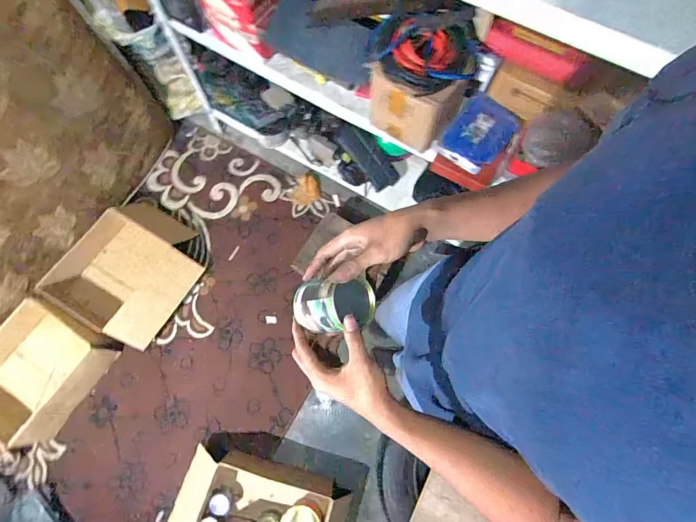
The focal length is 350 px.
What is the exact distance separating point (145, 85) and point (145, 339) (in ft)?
3.462

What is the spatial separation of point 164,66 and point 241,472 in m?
1.630

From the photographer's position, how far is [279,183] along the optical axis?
166.9cm

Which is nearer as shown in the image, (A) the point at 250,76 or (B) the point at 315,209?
(A) the point at 250,76

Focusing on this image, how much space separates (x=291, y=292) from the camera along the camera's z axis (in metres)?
1.553

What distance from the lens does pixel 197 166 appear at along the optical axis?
169.4 cm

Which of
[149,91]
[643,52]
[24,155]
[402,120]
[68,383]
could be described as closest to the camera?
[643,52]

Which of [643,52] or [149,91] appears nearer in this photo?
[643,52]

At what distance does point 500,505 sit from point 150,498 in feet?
4.703

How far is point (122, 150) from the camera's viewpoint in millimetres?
1492

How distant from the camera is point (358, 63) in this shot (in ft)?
3.354

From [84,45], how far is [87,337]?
1.053m

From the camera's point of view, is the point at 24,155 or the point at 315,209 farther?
the point at 315,209

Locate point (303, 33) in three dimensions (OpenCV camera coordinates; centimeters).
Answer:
(-12.9, -65.9, 100.7)

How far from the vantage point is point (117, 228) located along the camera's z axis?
1.479 meters

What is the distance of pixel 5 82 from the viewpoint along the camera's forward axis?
104.3cm

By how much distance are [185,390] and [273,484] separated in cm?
51.0

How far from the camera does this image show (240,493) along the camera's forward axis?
126.0cm

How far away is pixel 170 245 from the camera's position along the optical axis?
1448mm

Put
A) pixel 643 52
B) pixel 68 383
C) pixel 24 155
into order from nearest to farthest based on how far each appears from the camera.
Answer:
1. pixel 643 52
2. pixel 24 155
3. pixel 68 383

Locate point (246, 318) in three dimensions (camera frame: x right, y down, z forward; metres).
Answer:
(-0.433, 0.247, 1.488)

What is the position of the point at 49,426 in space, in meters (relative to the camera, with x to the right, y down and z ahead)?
(-1.112, 0.617, 1.298)

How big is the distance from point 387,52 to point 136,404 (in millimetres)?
1528
